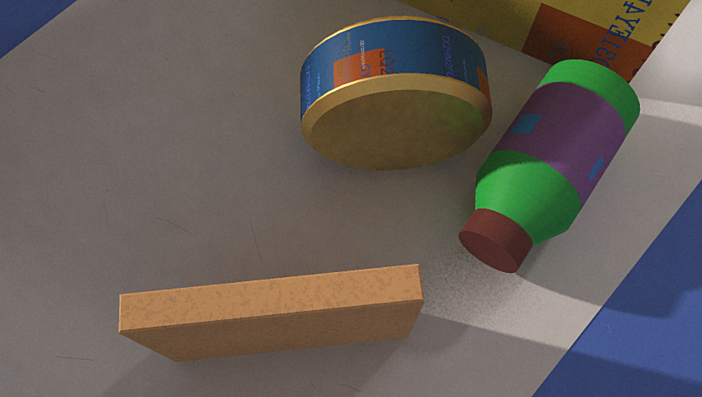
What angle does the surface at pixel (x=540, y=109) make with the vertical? About 49°
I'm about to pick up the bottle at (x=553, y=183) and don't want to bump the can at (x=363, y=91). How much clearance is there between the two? About 0.3 inches
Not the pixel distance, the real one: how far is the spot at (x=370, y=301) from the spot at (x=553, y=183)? About 4.0 inches
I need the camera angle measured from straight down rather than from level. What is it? About 22°
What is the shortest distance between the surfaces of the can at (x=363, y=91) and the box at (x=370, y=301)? About 2.7 inches
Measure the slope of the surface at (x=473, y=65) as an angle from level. About 47°
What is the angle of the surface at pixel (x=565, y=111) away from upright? About 76°
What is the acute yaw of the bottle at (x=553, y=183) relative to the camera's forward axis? About 36°
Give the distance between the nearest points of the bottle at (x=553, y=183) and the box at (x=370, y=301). About 1.5 inches
